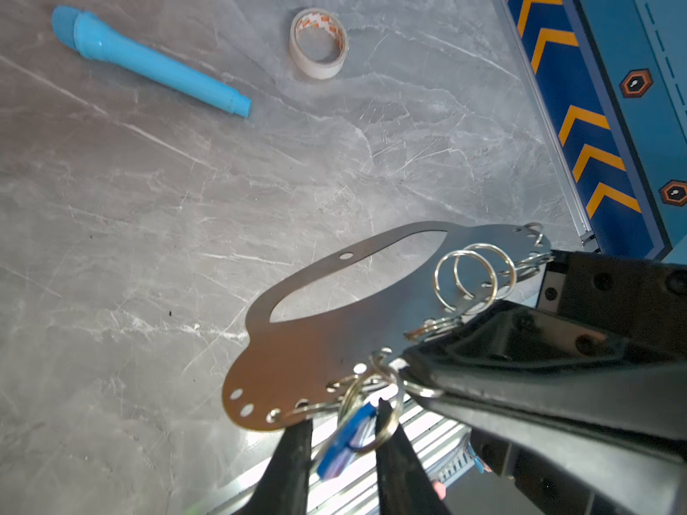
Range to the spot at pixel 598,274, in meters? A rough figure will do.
Roughly 0.12 meters.
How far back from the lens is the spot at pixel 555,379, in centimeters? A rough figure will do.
The spot at pixel 555,379 sits about 8 centimeters away.
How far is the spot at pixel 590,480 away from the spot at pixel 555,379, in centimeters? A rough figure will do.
It's about 3 centimeters.
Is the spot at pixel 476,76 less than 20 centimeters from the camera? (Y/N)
N
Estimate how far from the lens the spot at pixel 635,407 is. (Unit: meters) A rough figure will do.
Estimated at 0.08 meters.
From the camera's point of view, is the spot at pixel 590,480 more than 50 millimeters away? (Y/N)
Y
